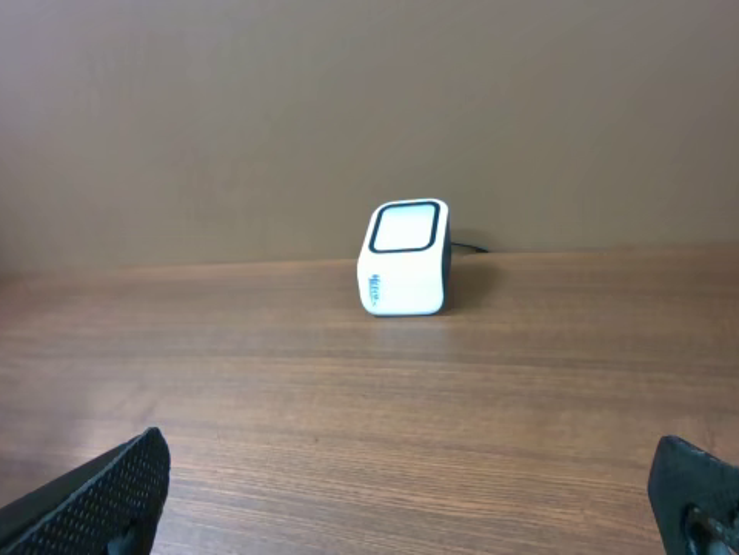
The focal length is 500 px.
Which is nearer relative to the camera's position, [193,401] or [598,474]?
[598,474]

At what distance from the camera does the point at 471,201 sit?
0.61m

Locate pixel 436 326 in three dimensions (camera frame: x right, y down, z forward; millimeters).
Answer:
(67, 48, 492)

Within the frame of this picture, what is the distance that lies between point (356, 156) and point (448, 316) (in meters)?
0.25

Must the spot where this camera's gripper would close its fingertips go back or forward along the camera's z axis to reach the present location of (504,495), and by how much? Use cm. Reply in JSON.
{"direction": "forward", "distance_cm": 20.4}

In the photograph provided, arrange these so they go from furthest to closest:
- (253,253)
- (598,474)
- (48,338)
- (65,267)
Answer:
(65,267) > (253,253) > (48,338) > (598,474)

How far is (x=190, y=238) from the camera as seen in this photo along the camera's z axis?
777 mm

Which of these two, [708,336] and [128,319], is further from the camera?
[128,319]

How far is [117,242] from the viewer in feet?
2.73

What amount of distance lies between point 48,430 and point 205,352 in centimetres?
14.7

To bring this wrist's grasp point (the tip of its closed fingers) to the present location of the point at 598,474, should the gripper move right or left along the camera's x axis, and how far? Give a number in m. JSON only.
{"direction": "right", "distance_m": 0.134}

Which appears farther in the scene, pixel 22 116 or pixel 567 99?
pixel 22 116

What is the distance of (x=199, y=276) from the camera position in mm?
744

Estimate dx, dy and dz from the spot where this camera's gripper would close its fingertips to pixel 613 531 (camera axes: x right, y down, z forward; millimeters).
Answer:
(126, 105, 168)

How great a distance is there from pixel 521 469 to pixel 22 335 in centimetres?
65.4

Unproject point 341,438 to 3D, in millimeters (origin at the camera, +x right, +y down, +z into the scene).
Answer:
(-21, 120, 375)

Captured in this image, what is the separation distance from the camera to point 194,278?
0.74 meters

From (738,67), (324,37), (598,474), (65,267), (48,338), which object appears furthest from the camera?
(65,267)

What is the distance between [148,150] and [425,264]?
1.521 ft

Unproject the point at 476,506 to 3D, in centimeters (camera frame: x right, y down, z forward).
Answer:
(6.5, 13.8, 29.7)

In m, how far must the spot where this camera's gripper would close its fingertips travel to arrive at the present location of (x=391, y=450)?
0.27

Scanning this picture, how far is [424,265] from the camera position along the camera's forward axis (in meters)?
0.50

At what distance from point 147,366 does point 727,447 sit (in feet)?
1.69

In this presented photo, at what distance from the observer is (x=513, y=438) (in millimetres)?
338

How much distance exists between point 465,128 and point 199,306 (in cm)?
39.5

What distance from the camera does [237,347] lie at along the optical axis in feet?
1.74

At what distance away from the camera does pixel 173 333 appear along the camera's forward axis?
592 millimetres
